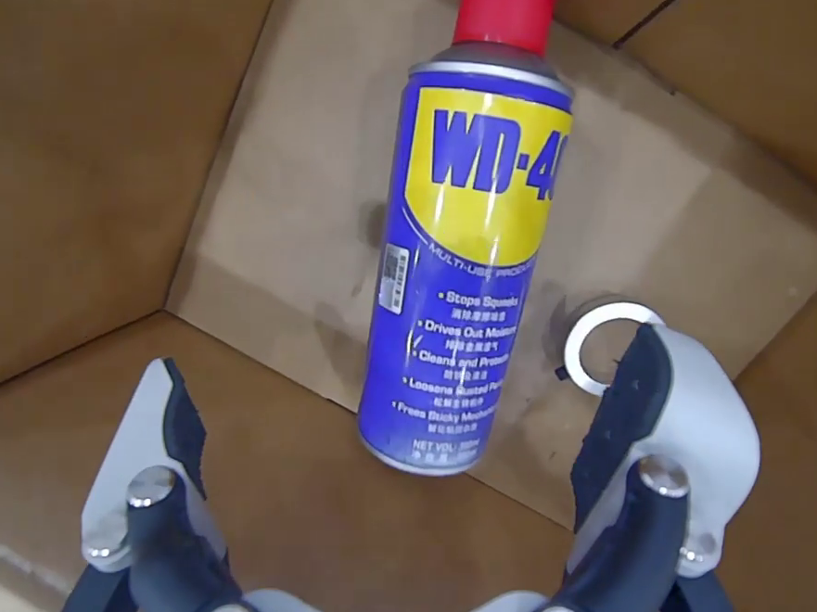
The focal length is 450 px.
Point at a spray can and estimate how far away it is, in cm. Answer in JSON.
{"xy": [484, 112], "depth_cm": 13.8}
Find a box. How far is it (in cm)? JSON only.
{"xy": [117, 116], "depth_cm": 14.7}
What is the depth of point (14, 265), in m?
0.14
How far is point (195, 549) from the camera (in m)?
0.07
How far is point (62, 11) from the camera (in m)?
0.11
